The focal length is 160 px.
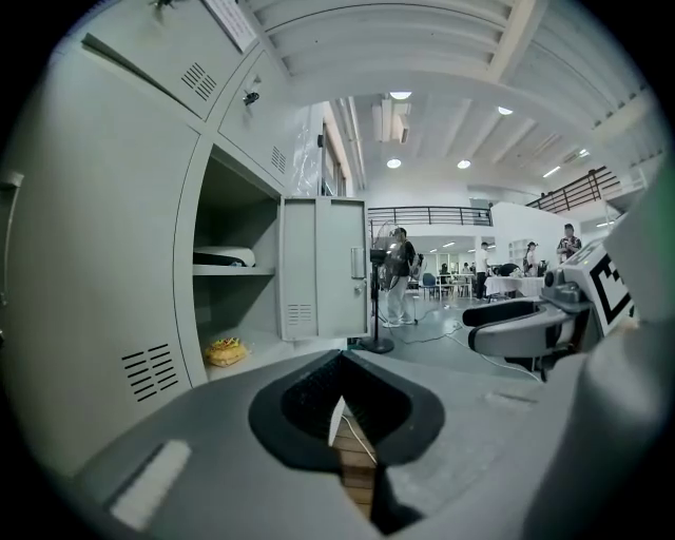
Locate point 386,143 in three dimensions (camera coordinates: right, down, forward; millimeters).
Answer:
(1455, -3956, 4010)

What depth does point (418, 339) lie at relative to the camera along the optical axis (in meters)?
1.826

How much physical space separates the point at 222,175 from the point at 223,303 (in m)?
0.465

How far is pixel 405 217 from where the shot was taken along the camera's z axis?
5.151 meters

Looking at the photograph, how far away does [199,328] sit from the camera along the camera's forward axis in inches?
17.60

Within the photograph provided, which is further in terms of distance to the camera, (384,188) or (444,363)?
(384,188)

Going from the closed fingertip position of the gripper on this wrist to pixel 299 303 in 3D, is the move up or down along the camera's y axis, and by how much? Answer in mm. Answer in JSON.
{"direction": "down", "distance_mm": 35}

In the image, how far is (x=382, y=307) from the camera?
120.84 inches

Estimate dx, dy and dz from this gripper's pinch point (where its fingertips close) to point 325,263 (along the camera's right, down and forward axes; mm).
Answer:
(-47, -78, 331)

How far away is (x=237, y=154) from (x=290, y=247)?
26.2 cm

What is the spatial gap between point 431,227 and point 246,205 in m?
5.763

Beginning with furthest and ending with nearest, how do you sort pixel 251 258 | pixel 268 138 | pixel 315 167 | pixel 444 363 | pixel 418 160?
1. pixel 418 160
2. pixel 444 363
3. pixel 315 167
4. pixel 251 258
5. pixel 268 138

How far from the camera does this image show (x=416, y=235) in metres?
4.995

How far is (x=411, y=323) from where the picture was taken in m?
2.381

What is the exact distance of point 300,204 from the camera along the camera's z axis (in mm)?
436

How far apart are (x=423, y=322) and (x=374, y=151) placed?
16.972ft

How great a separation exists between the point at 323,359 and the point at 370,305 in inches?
15.02

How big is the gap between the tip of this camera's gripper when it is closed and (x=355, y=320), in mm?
357

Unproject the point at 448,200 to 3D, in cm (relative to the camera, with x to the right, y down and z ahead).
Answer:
(396.8, -258.7, 481.6)

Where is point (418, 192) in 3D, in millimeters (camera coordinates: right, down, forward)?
(2796, -2829, 4955)

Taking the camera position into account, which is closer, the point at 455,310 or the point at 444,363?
the point at 444,363

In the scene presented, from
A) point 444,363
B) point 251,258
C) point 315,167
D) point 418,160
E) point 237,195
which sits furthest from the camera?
point 418,160

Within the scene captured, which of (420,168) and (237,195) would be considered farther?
(420,168)

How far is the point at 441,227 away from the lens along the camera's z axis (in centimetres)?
480.8

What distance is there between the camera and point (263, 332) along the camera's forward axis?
0.476 m

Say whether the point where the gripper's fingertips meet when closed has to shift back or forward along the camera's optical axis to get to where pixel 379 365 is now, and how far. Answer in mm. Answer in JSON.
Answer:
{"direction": "back", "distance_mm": 29}

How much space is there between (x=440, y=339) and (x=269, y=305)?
212.6cm
